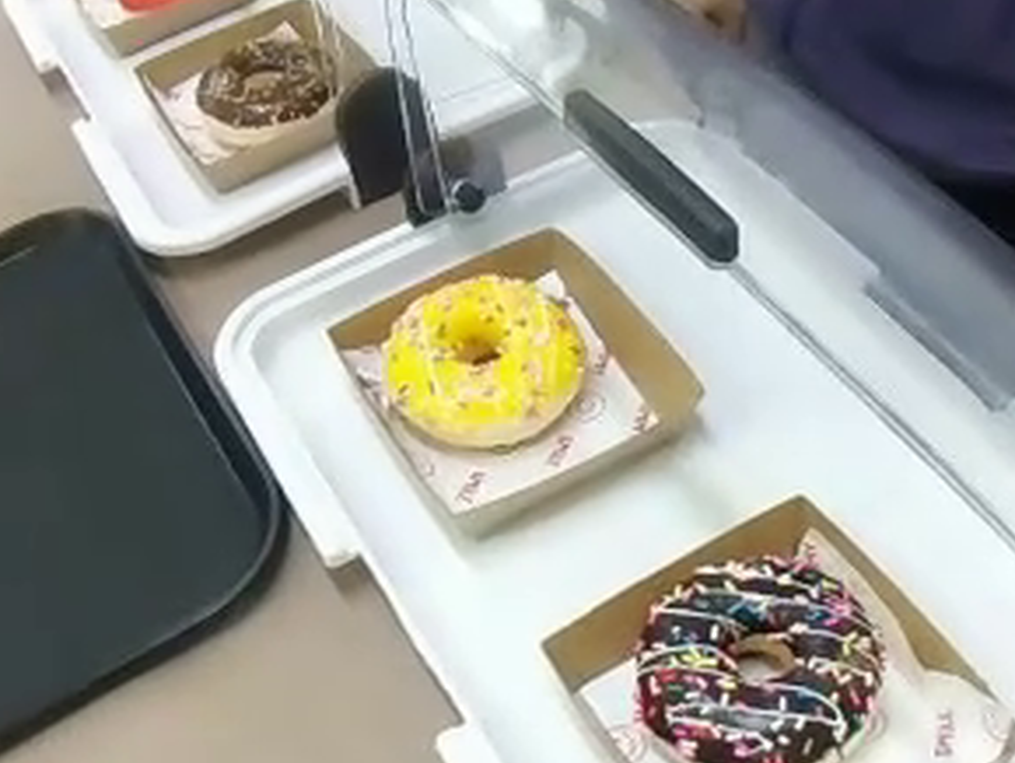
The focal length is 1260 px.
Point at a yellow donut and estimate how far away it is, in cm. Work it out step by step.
Position in the image: (484, 358)
Opposite edges: (386, 362), (582, 362)
Size in pixels = 582 - 386 = 196 px
Real size ~ 9.1 cm
Distance from the camera = focal length * real size / size in pixels = 1260 * 9.1 / 196 = 58.5 cm
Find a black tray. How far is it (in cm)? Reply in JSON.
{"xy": [12, 491], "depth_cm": 61.2}
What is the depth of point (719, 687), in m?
0.456
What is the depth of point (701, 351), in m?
0.608
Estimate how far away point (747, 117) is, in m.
0.490
